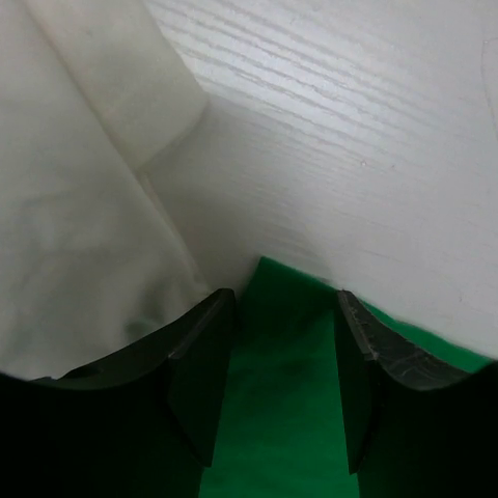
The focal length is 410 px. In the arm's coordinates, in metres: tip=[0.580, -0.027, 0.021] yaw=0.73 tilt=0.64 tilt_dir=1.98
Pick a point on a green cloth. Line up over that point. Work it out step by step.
Green cloth: at (280, 446)
Going straight down, the gripper lands at: (280, 293)
Offset right in the image ≈ 0.000 m
Offset up in the image ≈ -0.071 m
Image right, in the arm's axes = (cos(yaw), sin(yaw)) = (cos(0.73), sin(0.73)) = (0.745, 0.667)
Image up, in the arm's axes = (-sin(yaw), cos(yaw)) = (-0.667, 0.745)
Move = offset right × image right + offset up × image up = 0.000 × (0.745, 0.667) + (-0.071) × (-0.667, 0.745) = (0.047, -0.053) m
Goal = tip + move = (0.580, -0.027) + (0.047, -0.053) = (0.627, -0.080) m
Length of the move = √(0.047² + (-0.053)²) = 0.071 m
Already lined up (within 0.02 m)? 0.071 ≥ 0.02, so no
